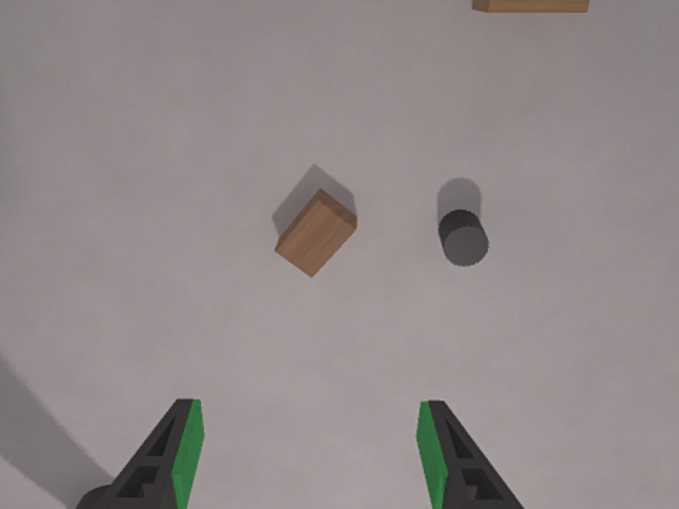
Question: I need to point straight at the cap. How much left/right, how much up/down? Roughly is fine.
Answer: right by 7 centimeters and up by 1 centimeter

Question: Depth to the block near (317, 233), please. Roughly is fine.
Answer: about 26 centimeters

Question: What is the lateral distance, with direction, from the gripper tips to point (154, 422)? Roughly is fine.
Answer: left by 11 centimeters

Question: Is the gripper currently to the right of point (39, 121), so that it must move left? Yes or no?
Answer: yes

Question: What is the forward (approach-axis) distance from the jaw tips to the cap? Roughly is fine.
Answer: about 11 centimeters

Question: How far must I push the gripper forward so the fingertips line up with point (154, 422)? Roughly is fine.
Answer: about 15 centimeters

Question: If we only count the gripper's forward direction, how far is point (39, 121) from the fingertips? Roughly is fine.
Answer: about 15 centimeters

